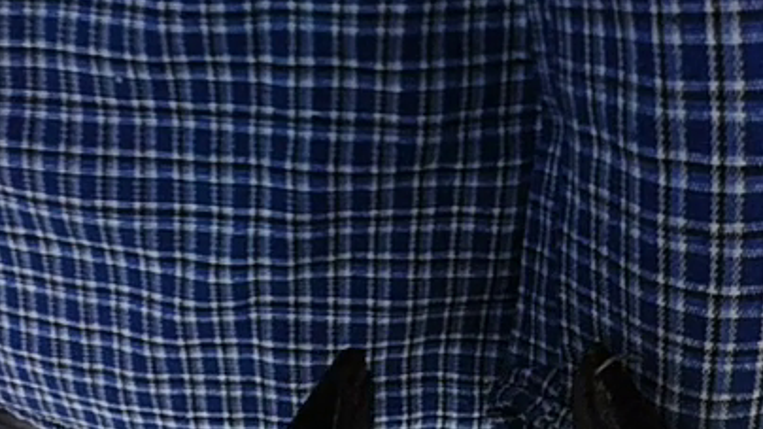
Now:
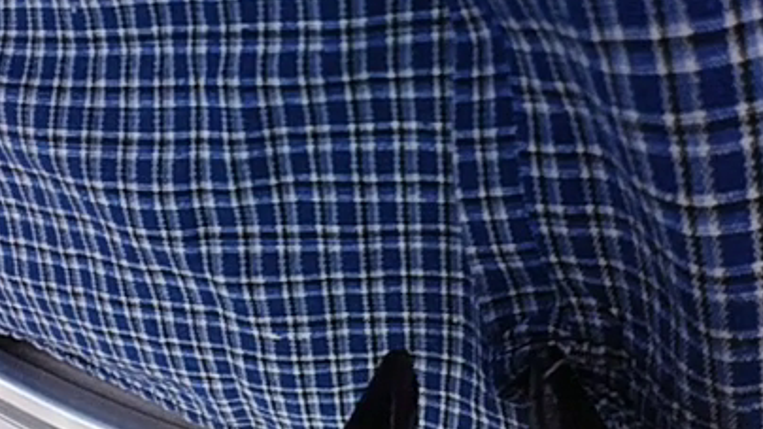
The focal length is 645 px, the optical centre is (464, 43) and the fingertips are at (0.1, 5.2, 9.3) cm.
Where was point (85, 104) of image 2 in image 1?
[135, 175]
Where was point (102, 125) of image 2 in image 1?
[156, 197]
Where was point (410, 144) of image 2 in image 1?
[467, 225]
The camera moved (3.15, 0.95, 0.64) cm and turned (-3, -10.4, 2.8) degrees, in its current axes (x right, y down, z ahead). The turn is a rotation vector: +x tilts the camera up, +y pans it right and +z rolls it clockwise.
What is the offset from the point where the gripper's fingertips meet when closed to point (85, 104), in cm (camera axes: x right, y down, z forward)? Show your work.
Match in image 1: (135, 175)
Lens distortion: too large to triangulate
Estimated depth ≈ 10.5 cm
Right of the camera ≈ -7.0 cm
Down from the camera ≈ 1.1 cm
From the fingertips = (right, down, depth) - fingertips = (-7.0, 1.1, 10.5) - (0.1, 5.2, 9.3) = (-7.1, -4.1, 1.2) cm
Between the fingers? no
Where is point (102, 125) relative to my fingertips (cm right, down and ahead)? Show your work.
Match in image 1: (156, 197)
Lens distortion: too large to triangulate
Estimated depth ≈ 10.5 cm
Right of the camera ≈ -6.6 cm
Down from the camera ≈ 1.5 cm
From the fingertips = (right, down, depth) - fingertips = (-6.6, 1.5, 10.5) - (0.1, 5.2, 9.3) = (-6.7, -3.7, 1.2) cm
Between the fingers? no
